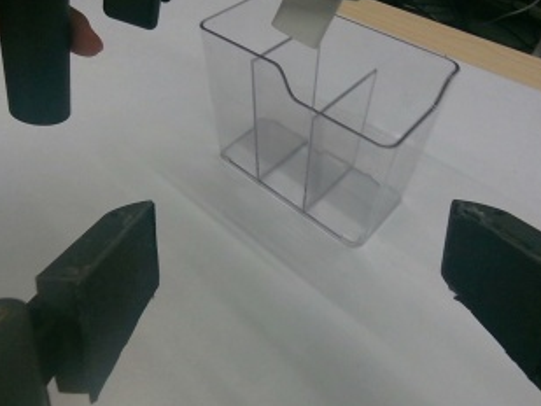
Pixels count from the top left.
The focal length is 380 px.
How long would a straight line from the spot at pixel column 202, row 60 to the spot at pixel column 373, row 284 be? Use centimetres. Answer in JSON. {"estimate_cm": 27.1}
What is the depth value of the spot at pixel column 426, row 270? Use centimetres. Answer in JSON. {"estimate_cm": 22.9}
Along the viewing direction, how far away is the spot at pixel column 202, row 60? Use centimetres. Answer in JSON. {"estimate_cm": 37.1}
